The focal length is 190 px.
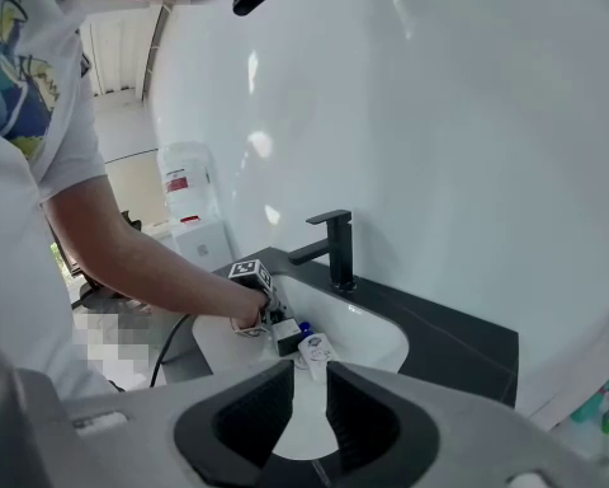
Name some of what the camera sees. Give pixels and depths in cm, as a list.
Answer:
- upright faucet (336, 250): 43.3 cm
- basin (366, 332): 37.7 cm
- dark table (461, 332): 27.0 cm
- small pale bottle (314, 346): 40.3 cm

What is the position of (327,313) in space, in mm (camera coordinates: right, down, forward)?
(59, 173, 457)

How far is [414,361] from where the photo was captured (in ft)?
0.808

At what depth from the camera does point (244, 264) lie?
44.7 centimetres

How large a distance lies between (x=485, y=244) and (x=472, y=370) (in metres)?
0.216

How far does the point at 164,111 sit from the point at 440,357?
2.510 metres

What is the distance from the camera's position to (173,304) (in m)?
0.263

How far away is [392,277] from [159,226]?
227.6 cm

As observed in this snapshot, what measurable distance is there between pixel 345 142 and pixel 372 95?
4.52 inches

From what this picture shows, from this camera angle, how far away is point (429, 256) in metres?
0.351

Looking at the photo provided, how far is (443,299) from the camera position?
0.345m

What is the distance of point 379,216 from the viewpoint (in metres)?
0.410

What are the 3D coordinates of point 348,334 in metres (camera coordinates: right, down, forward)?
(0.102, 0.210, 0.407)

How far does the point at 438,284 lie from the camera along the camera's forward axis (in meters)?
0.349

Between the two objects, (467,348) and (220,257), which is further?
(220,257)

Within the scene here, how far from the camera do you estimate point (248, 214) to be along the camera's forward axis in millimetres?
847

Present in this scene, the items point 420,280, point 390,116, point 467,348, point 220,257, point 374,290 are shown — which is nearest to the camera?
point 467,348

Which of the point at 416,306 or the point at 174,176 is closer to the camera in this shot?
the point at 416,306
